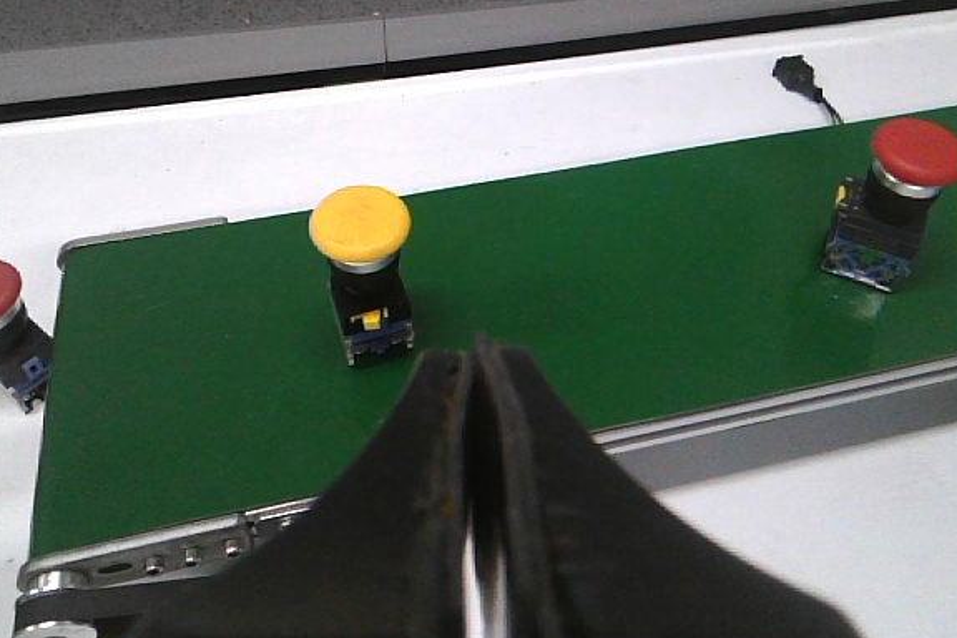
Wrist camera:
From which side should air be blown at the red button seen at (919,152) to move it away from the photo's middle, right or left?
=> Left
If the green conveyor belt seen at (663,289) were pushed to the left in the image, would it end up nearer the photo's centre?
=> Yes
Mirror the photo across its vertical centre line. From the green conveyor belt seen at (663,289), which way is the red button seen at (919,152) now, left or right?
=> Left
